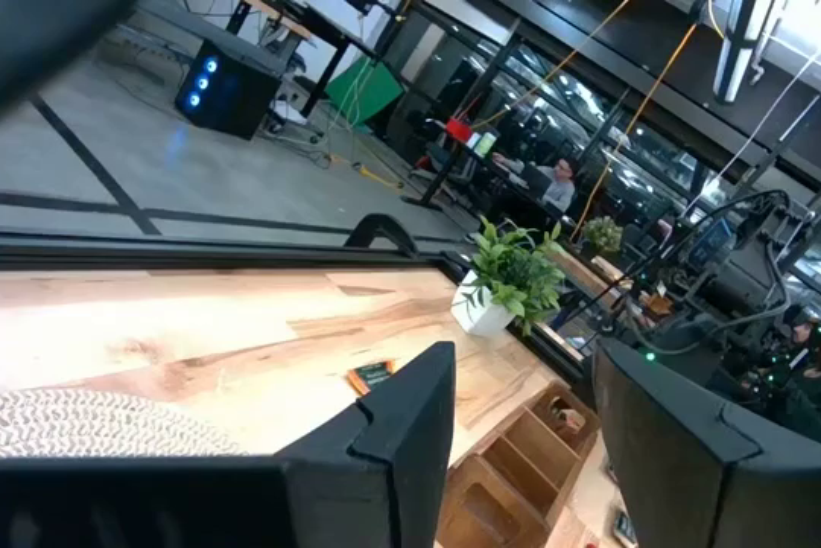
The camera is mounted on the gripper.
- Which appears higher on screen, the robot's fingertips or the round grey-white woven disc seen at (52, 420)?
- the robot's fingertips
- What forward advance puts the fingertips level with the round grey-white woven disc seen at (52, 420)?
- about 9.9 centimetres
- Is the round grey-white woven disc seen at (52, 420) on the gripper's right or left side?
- left
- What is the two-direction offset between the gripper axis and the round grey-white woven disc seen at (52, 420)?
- 21.6 centimetres left, then 8.8 centimetres down
